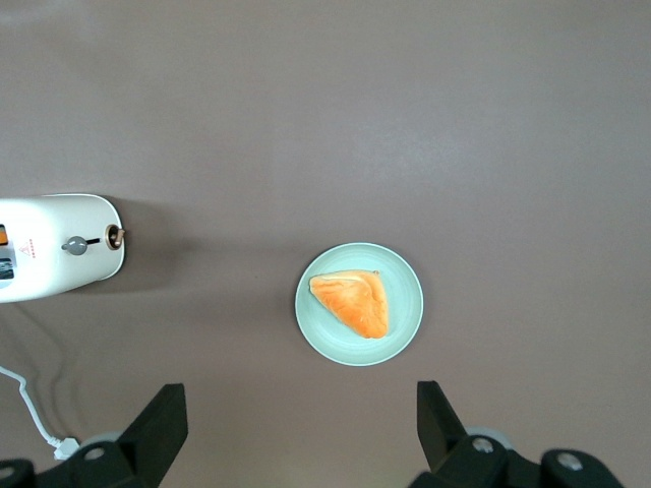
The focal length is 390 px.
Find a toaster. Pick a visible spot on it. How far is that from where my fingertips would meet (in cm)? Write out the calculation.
Where the fingertips would meet: at (305, 379), depth ≈ 15.5 cm
Toaster: at (61, 259), depth ≈ 48.7 cm
Ahead = object depth − fingertip depth = 48.7 − 15.5 = 33.2 cm
Right of the fingertips ≈ -32.7 cm
Down from the fingertips ≈ -3.5 cm
Straight-line distance = √(ahead² + right² + down²) = √(33.2² + (-32.7)² + (-3.5)²) = 46.7 cm
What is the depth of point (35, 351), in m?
0.66
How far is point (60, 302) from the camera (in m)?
0.65
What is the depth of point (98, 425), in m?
0.68
